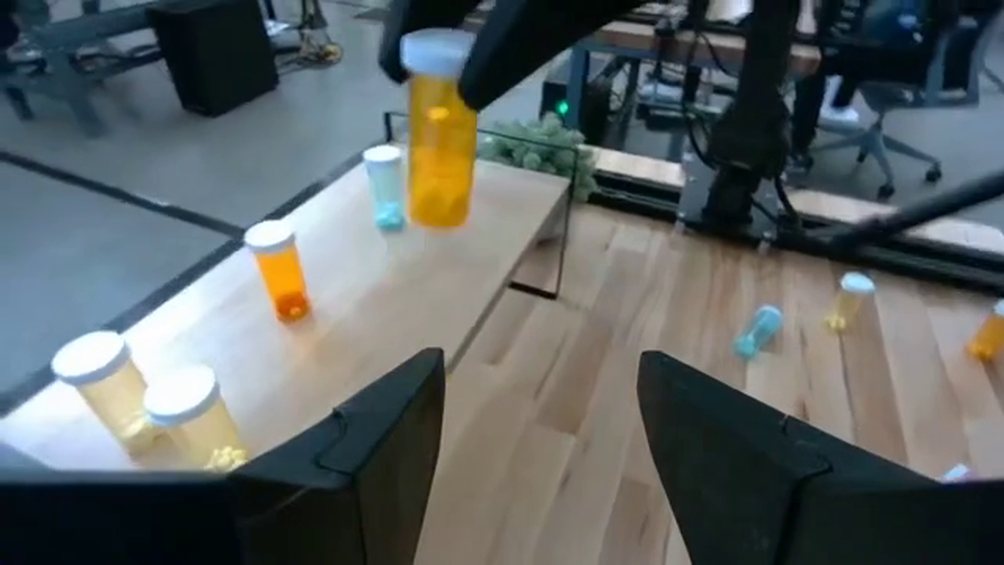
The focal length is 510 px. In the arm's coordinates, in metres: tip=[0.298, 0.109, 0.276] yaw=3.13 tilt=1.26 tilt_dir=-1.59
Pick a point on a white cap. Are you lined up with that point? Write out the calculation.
White cap: at (88, 360)
Where the gripper would land if it went straight down: below the picture
Offset right in the picture ≈ -0.189 m
Offset up in the picture ≈ 0.076 m
Picture right, in the arm's axes = (cos(yaw), sin(yaw)) = (cos(3.13), sin(3.13)) = (-1.000, 0.012)
Picture up, in the arm's axes = (-sin(yaw), cos(yaw)) = (-0.012, -1.000)
Move = offset right × picture right + offset up × picture up = -0.189 × (-1.000, 0.012) + 0.076 × (-0.012, -1.000) = (0.188, -0.078) m
Goal = tip + move = (0.298, 0.109) + (0.188, -0.078) = (0.486, 0.031) m
Distance to move = √(0.188² + (-0.078)²) = 0.204 m
Lined up (within 0.02 m)? 0.204 ≥ 0.02, so no
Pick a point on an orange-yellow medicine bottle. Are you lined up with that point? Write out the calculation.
Orange-yellow medicine bottle: at (433, 47)
Where the gripper would land if it went straight down: below the picture
Offset right in the picture ≈ -0.031 m
Offset up in the picture ≈ 0.075 m
Picture right, in the arm's axes = (cos(yaw), sin(yaw)) = (cos(3.13), sin(3.13)) = (-1.000, 0.012)
Picture up, in the arm's axes = (-sin(yaw), cos(yaw)) = (-0.012, -1.000)
Move = offset right × picture right + offset up × picture up = -0.031 × (-1.000, 0.012) + 0.075 × (-0.012, -1.000) = (0.030, -0.075) m
Goal = tip + move = (0.298, 0.109) + (0.030, -0.075) = (0.328, 0.034) m
Distance to move = √(0.030² + (-0.075)²) = 0.081 m
Lined up (within 0.02 m)? 0.081 ≥ 0.02, so no
